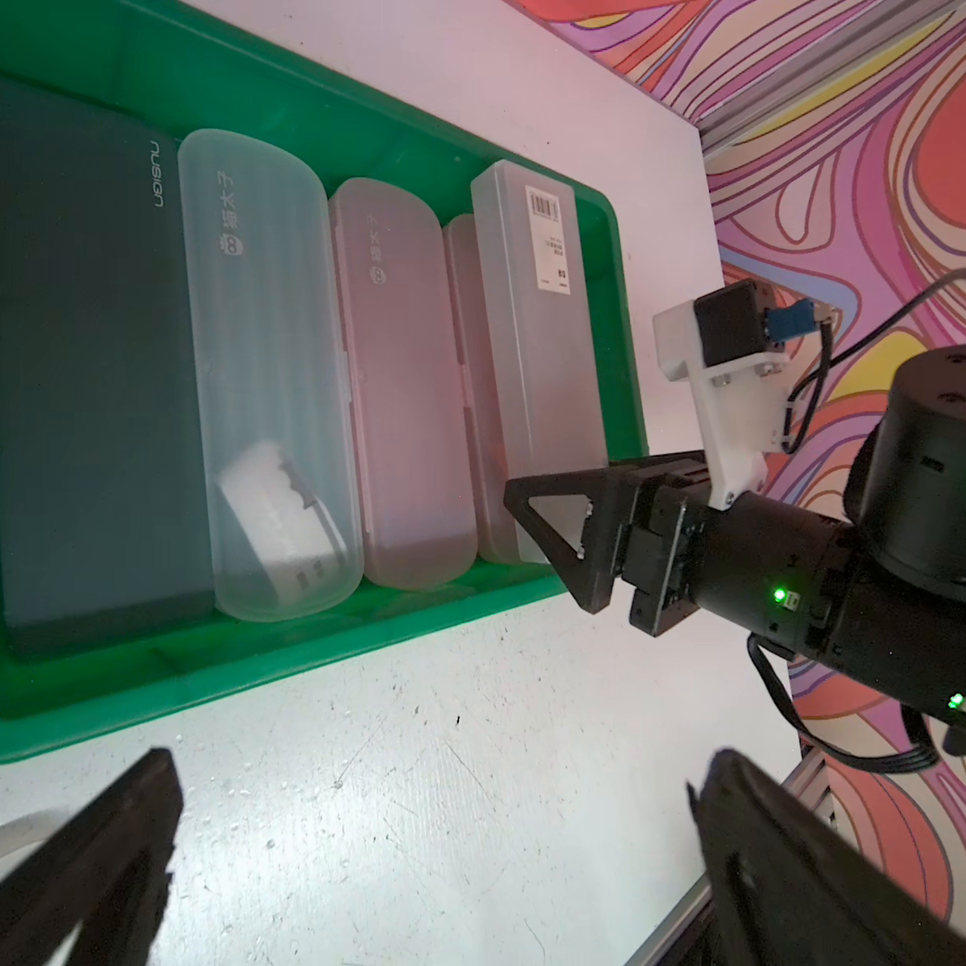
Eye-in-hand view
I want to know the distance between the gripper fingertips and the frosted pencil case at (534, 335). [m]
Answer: The gap from the gripper tips to the frosted pencil case at (534, 335) is around 0.270 m.
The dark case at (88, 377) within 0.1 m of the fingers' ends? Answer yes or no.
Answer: no
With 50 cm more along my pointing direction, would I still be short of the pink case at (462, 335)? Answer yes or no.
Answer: no
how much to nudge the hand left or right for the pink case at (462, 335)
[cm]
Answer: Seen from the wrist camera, the pink case at (462, 335) is offset from the fingertips by 1.5 cm to the right.
